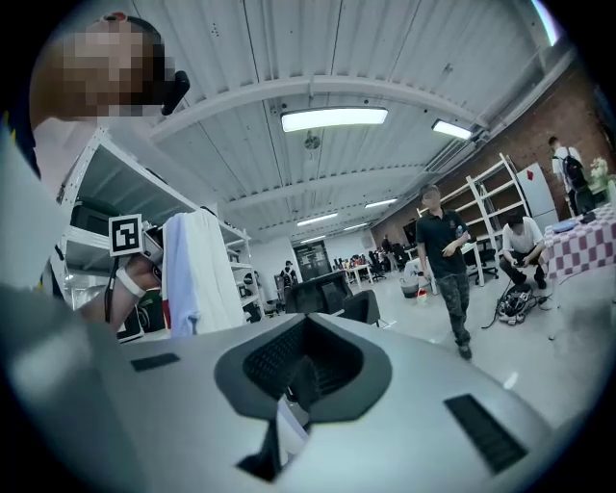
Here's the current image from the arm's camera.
[request] i need the depth for pixel (331, 258)
[reply] 5.67 meters.
[request] Report the depth value at pixel (267, 256).
[reply] 5.15 meters.
[request] From this vantage point, how far off is pixel (386, 310)?
[reply] 2.46 meters.
[request] Camera distance of pixel (327, 134)?
[reply] 1.85 meters.
[request] Which object lies further away from the lens, pixel (197, 132) or pixel (398, 297)?
[reply] Pixel (398, 297).
